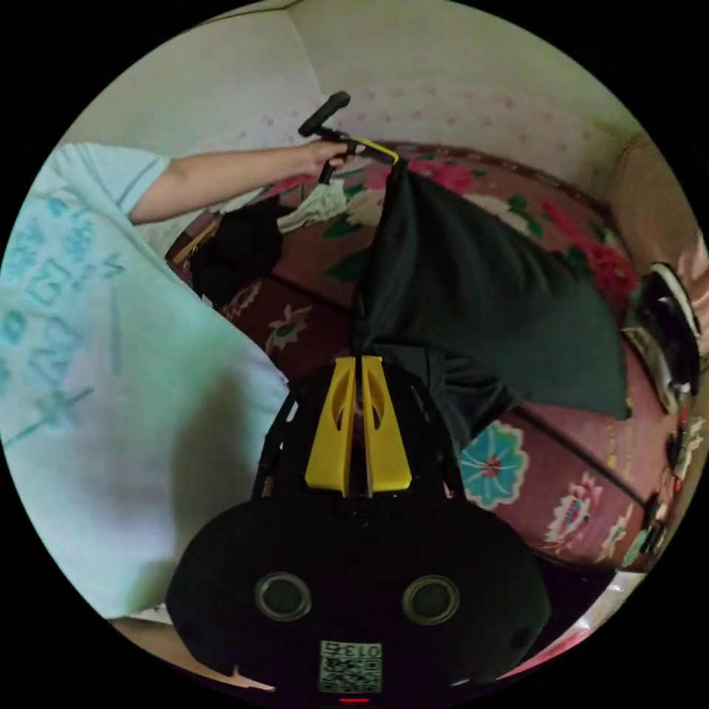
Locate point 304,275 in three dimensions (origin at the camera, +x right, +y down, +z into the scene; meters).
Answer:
(-0.152, -0.254, 0.576)

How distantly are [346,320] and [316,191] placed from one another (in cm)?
70.6

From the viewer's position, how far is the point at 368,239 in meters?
0.59

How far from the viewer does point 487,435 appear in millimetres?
317

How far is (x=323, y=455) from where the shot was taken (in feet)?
0.22

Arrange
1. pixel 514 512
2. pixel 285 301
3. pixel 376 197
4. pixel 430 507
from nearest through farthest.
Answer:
pixel 430 507 → pixel 514 512 → pixel 285 301 → pixel 376 197

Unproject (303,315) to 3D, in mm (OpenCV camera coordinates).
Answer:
(-135, -117, 513)

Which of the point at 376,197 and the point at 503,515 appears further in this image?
the point at 376,197

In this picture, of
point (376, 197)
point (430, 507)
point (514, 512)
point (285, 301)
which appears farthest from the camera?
point (376, 197)

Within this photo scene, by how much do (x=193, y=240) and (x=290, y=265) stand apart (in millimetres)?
1152

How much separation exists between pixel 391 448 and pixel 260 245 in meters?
0.76

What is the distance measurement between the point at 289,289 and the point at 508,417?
0.63 metres

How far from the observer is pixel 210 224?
103.3 cm

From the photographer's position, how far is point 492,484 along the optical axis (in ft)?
0.92

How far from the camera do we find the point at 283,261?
636mm

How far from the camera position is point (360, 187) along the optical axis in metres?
0.79

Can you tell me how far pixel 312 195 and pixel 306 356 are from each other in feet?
2.46

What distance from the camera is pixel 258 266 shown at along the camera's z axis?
1.994ft

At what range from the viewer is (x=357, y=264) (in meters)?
0.55

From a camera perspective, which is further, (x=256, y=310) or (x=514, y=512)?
(x=256, y=310)

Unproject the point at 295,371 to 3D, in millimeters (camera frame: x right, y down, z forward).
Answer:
(-139, 22, 461)

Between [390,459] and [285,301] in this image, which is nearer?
[390,459]

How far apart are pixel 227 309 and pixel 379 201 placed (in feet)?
2.36
